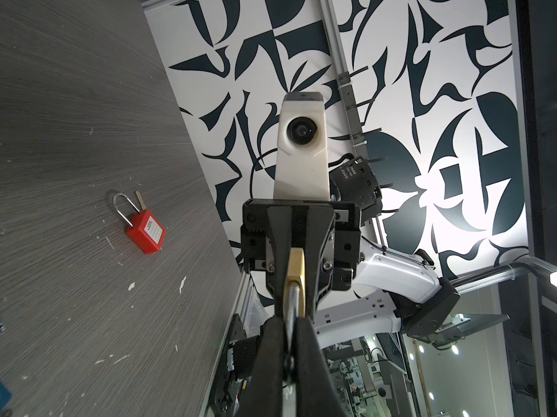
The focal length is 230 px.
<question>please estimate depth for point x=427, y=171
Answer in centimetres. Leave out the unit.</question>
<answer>69.9</answer>
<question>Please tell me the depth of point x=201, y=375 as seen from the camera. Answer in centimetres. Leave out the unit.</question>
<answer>39.1</answer>
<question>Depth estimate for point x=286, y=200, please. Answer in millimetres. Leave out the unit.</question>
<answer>198</answer>
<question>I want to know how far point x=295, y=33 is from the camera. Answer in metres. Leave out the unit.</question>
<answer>0.619</answer>
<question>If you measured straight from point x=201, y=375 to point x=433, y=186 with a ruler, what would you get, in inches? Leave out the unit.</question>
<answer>29.7</answer>
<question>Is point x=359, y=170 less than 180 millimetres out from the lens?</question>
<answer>nope</answer>
